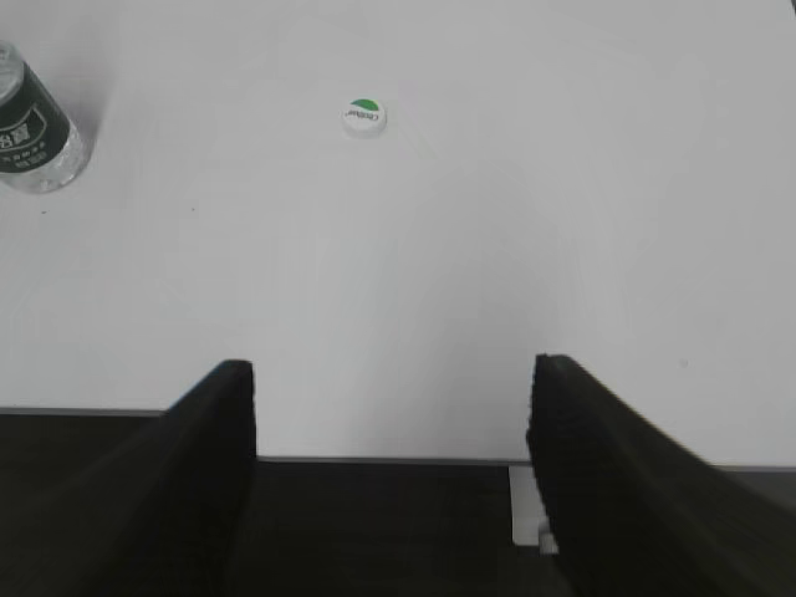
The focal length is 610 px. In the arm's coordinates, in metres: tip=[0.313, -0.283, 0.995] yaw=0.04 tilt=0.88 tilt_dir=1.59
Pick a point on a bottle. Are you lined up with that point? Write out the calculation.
Bottle: pixel (42, 148)
Going straight down, the gripper lands at: (372, 551)
Gap right in the image ≈ -0.209 m
Gap up in the image ≈ 0.212 m
Image right, in the arm's axes = (cos(yaw), sin(yaw)) = (cos(0.04), sin(0.04)) = (0.999, 0.040)
Image up, in the arm's axes = (-sin(yaw), cos(yaw)) = (-0.040, 0.999)
Move = gap right × image right + gap up × image up = -0.209 × (0.999, 0.040) + 0.212 × (-0.040, 0.999) = (-0.217, 0.203) m
New position = tip + move = (0.313, -0.283) + (-0.217, 0.203) = (0.096, -0.080) m
Length of the move = √((-0.217)² + 0.203²) = 0.297 m
Lined up (within 0.02 m)? 0.297 ≥ 0.02, so no
